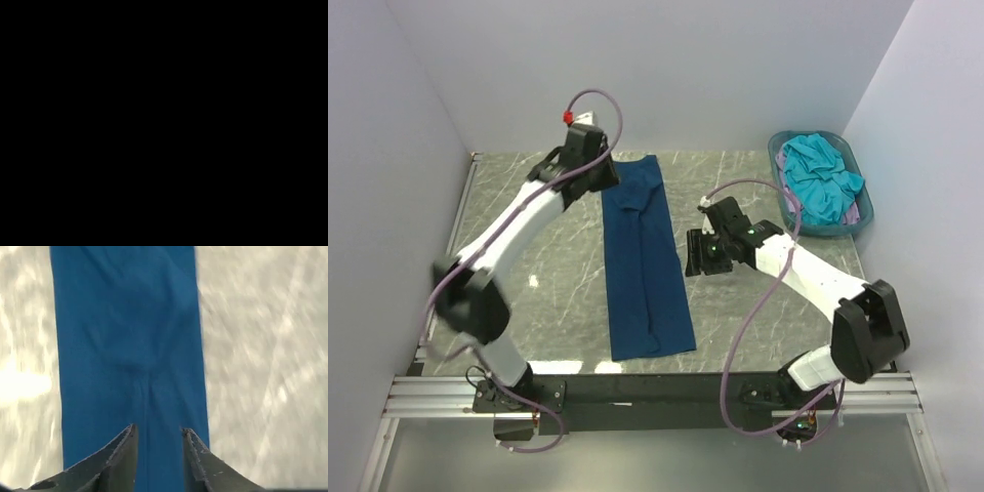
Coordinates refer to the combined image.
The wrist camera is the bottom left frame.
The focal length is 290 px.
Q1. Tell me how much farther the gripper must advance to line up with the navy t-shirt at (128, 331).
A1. 0.207 metres along the approach axis.

